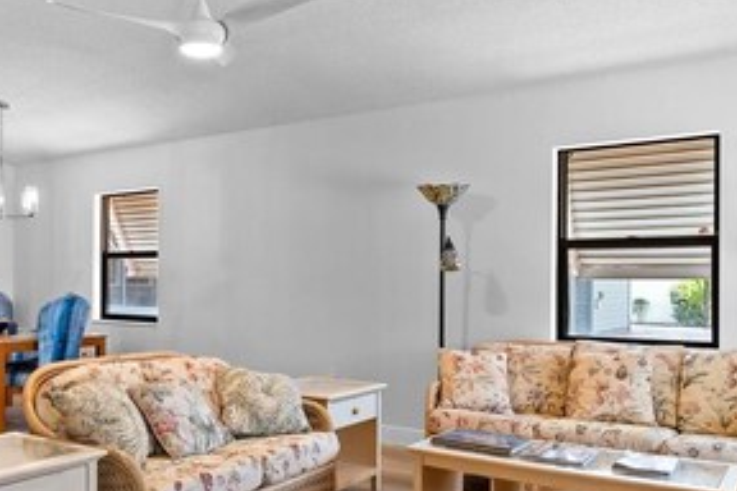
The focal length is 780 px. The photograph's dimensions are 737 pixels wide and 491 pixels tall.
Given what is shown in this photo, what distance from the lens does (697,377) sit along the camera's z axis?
4.42 metres

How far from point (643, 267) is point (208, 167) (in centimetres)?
351

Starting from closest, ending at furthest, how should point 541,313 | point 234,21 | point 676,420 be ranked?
1. point 234,21
2. point 676,420
3. point 541,313

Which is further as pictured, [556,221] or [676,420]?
[556,221]

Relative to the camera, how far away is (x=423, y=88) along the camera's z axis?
211 inches

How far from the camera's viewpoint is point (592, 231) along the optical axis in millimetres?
5165

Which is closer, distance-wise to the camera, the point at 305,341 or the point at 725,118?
the point at 725,118

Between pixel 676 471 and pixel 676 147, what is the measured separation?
235 centimetres

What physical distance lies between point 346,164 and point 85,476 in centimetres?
374

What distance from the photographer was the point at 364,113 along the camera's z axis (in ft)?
19.3

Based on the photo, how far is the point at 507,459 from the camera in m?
3.30

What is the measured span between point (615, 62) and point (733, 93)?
65 cm

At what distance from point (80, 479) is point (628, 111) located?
3.87 m

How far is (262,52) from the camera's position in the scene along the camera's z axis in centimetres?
493

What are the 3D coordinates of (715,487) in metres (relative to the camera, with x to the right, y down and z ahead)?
(1.25, 0.90, 3.01)

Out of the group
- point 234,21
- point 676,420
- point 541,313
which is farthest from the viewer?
point 541,313

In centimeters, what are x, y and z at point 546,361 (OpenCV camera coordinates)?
(103, 70, 478)

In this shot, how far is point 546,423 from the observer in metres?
4.29

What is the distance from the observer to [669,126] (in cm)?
491

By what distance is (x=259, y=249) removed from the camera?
6346 mm

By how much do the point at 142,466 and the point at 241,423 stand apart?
33.7 inches

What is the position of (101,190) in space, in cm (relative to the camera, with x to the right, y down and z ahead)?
(-260, -53, 739)
